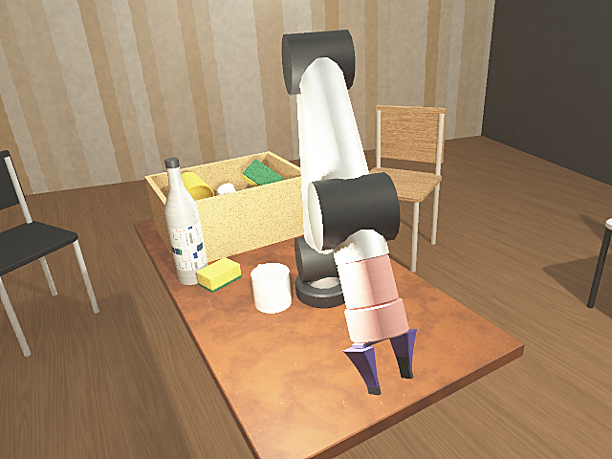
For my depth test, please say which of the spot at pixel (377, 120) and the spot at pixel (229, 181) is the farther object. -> spot at pixel (377, 120)
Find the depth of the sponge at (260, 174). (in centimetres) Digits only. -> 130.5
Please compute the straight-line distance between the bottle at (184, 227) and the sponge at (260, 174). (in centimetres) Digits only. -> 33.5
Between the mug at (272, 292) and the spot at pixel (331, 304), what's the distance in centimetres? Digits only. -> 13.0
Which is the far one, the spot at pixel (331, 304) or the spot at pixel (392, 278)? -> spot at pixel (331, 304)
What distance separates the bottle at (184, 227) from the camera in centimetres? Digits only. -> 104.5
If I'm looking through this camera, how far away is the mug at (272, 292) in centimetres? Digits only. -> 96.2
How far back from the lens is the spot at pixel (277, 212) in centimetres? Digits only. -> 125.2
